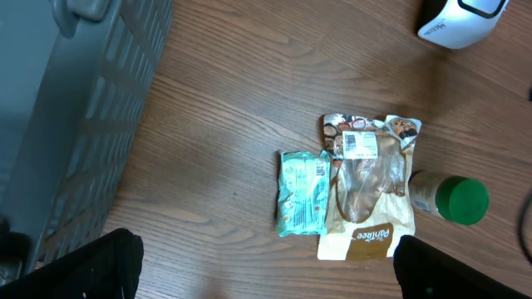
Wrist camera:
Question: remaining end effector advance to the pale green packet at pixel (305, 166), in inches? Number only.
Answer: 10

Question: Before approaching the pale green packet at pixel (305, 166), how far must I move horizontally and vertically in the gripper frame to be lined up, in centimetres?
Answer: 5 to the right, 12 down

